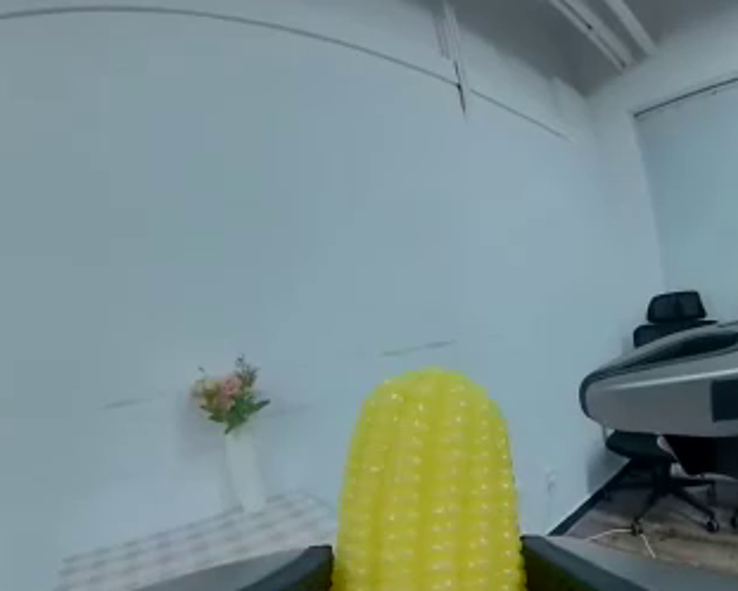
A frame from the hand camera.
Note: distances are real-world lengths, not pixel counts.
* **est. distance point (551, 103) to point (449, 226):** 130 cm
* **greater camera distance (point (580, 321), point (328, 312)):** point (580, 321)
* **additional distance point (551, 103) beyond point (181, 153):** 101 cm
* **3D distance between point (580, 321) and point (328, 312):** 132 cm
